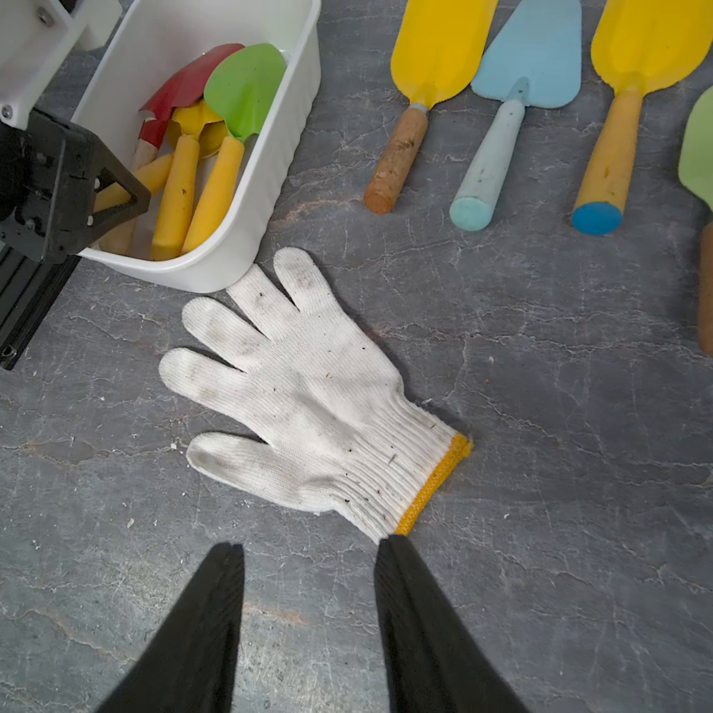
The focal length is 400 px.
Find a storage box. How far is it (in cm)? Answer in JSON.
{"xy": [169, 31], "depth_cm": 35.3}
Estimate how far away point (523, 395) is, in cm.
24.6
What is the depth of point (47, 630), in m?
0.267
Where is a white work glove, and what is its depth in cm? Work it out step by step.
Position in the image: (355, 454)
Endpoints: (223, 482), (378, 348)
Span in pixels = sqrt((378 - 223)^2 + (482 - 348)^2) = 205 px
Actual span: about 12.9 cm
Depth = focal length * actual span / span in pixels = 400 * 12.9 / 205 = 25.2 cm
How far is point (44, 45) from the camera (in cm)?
19.7
